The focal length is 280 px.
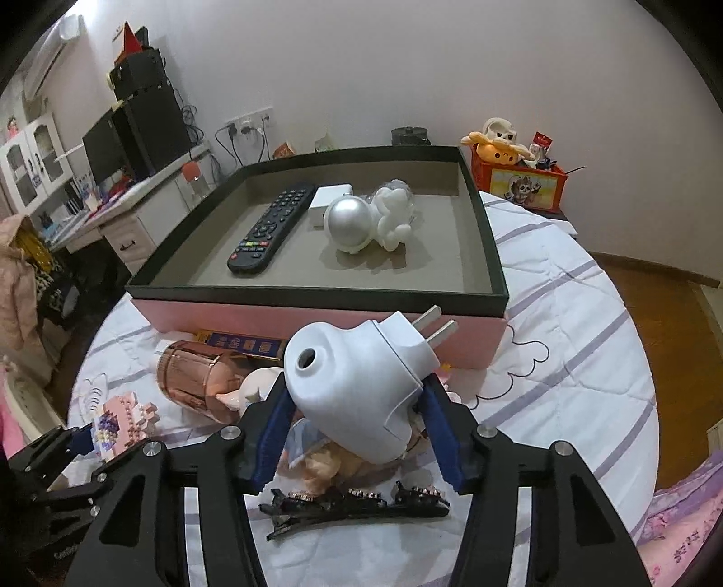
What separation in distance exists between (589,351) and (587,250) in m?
1.45

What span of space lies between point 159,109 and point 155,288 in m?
1.16

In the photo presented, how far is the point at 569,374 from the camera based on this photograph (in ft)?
0.44

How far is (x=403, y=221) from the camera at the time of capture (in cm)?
20.4

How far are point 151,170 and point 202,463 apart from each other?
1.20 m

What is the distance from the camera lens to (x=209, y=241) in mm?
280

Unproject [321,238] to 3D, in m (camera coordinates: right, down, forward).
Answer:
(-0.034, -0.069, 0.260)

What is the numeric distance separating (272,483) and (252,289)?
0.356 feet

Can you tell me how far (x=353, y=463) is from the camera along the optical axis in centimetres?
11.8

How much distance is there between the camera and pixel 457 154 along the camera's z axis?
0.26 meters

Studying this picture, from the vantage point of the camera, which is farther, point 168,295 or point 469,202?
point 469,202

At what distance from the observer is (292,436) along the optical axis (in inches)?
4.92

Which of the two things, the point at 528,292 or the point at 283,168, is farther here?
the point at 283,168

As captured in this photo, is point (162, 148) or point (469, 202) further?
point (162, 148)

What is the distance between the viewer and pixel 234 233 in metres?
0.30

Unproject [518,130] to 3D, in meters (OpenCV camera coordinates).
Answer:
(0.625, -0.691, 0.773)

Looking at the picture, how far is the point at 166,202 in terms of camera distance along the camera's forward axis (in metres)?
0.84

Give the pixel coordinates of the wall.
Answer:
[406,59]
